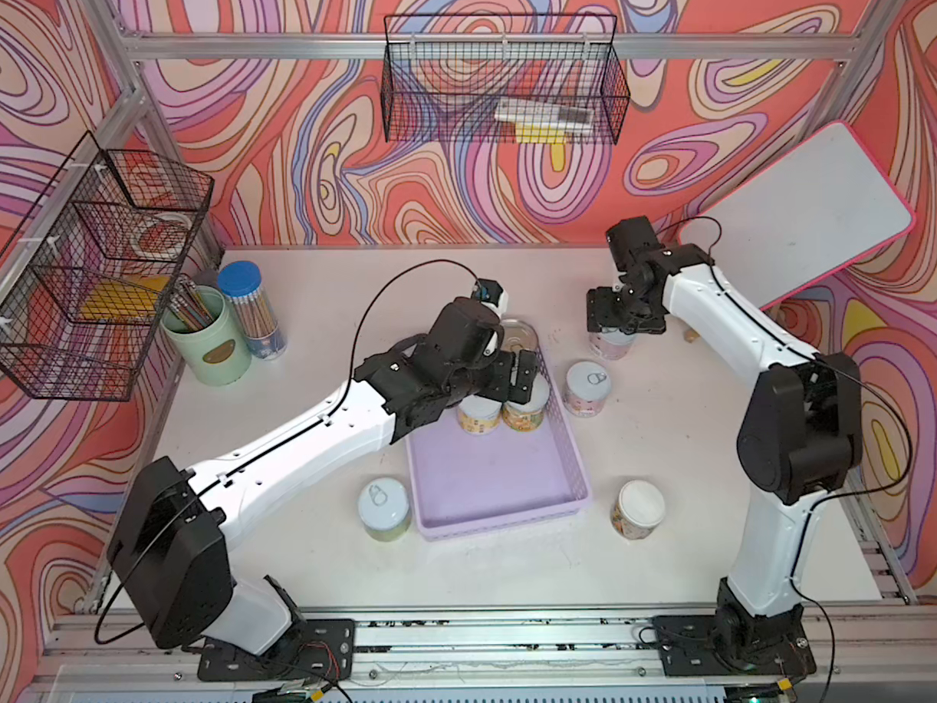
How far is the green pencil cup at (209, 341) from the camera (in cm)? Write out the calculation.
Physical size ≈ 11.1 cm
Edge pixels: (182, 359), (236, 323)
Size in pixels = √((236 − 182)² + (359 − 323)²) = 65 px
Focal length ≈ 560 px
Distance from the camera = focal length × physical size / size in pixels = 560 × 11.1 / 65 = 95.6 cm
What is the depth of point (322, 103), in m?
1.008
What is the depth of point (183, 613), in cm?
41.4
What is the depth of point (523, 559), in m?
0.831
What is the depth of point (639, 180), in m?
1.146
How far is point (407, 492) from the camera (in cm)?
82.1
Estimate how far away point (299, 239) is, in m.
1.249
